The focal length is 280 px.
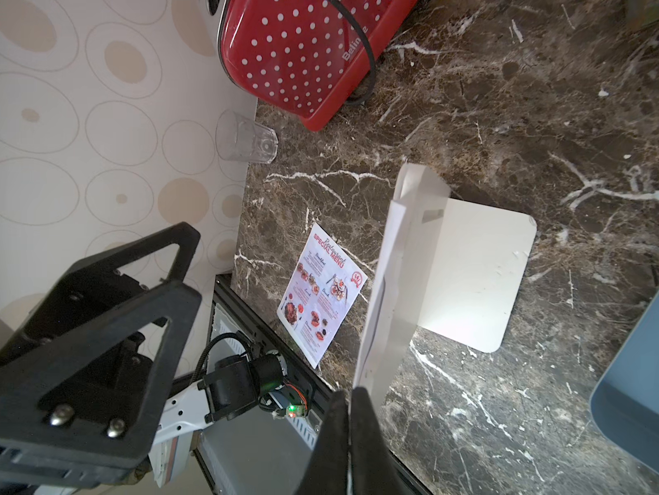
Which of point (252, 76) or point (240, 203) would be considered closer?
point (252, 76)

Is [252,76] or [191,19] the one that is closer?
[252,76]

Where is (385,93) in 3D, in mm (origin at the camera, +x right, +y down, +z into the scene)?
(80, -201, 382)

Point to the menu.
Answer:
(382, 279)

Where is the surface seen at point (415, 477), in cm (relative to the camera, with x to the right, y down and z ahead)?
(12.0, 29.5, 37.5)

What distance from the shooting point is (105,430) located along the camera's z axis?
0.421 feet

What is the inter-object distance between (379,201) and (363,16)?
21.0cm

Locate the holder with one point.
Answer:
[481,274]

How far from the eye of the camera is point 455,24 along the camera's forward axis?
312 millimetres

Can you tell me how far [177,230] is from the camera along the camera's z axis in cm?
20.1

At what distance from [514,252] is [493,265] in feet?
0.077

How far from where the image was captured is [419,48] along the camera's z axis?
0.345 meters

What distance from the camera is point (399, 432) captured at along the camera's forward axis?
0.388 m

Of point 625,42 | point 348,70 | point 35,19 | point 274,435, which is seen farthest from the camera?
point 274,435

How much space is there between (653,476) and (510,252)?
0.205 meters

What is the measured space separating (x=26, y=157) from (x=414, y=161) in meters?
0.593

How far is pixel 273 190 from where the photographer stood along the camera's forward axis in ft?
1.876

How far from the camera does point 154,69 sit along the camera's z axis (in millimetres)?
528

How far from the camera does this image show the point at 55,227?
0.517 metres
